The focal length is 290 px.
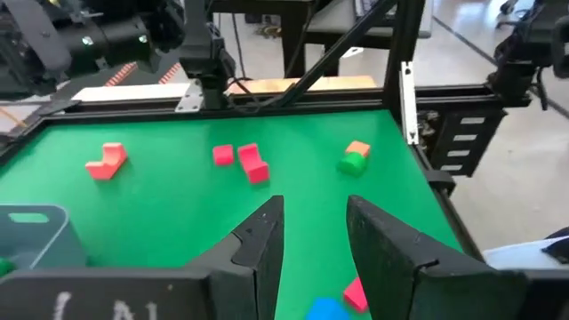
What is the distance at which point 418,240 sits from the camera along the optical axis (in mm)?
69

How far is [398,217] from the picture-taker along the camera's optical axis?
1.291 ft

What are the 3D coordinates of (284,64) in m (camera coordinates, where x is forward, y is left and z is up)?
(0.950, 0.006, 0.325)

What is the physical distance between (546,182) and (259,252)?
204.1cm

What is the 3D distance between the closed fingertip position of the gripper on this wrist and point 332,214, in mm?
305

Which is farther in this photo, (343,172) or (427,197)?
(343,172)

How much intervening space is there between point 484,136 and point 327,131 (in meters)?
0.357

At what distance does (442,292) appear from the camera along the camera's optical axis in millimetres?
50

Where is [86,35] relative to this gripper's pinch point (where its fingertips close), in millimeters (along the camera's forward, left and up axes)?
(164, 202, 142)

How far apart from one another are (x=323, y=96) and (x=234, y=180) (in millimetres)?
290

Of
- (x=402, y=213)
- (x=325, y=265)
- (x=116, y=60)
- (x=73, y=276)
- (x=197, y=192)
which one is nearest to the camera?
(x=73, y=276)

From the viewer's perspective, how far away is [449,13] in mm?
4036

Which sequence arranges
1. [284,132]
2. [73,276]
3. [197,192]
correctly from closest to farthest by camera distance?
[73,276]
[197,192]
[284,132]

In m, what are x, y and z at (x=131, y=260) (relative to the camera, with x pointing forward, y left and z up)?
(0.364, 0.198, -0.125)

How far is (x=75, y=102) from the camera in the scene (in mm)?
651

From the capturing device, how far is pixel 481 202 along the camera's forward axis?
1460 millimetres

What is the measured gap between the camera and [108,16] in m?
0.292

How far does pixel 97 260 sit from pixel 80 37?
0.875 feet

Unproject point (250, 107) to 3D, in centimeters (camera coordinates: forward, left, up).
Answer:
(61.1, 7.8, 11.8)

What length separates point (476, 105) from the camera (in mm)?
581

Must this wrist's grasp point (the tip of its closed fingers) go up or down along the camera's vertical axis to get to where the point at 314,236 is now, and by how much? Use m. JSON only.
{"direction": "down", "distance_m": 0.078}

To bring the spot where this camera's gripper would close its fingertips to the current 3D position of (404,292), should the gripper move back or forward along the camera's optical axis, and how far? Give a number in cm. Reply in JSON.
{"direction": "back", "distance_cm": 4.6}

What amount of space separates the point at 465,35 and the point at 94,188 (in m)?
4.094

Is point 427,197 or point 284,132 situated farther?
point 284,132

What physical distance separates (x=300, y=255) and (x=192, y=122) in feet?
1.254

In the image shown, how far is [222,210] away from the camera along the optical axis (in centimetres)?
42.1

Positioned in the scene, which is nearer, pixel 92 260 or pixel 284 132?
pixel 92 260
